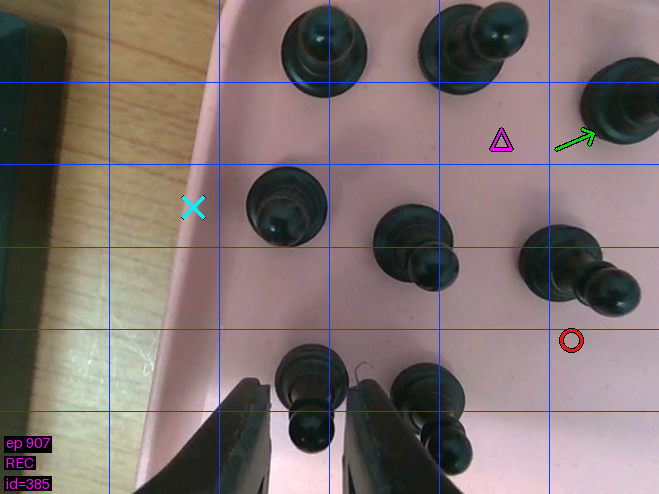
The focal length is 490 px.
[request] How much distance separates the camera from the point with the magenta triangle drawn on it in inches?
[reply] 3.8 inches
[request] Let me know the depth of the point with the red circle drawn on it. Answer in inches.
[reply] 4.2 inches
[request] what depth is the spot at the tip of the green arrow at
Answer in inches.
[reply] 3.8 inches
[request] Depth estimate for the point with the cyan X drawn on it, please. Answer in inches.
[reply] 3.3 inches
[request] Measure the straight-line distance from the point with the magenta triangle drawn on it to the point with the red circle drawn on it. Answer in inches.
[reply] 1.8 inches
